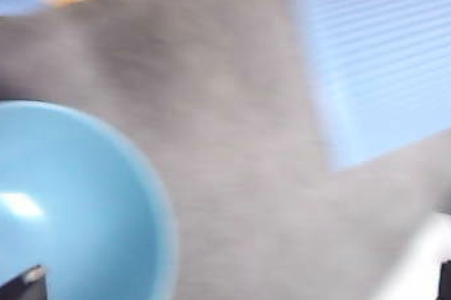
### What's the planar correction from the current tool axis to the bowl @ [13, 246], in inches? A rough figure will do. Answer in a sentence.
The alignment correction needed for the bowl @ [13, 246] in the gripper's own frame is 4 inches left and 3 inches down.

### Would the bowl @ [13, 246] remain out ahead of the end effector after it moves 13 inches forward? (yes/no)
No

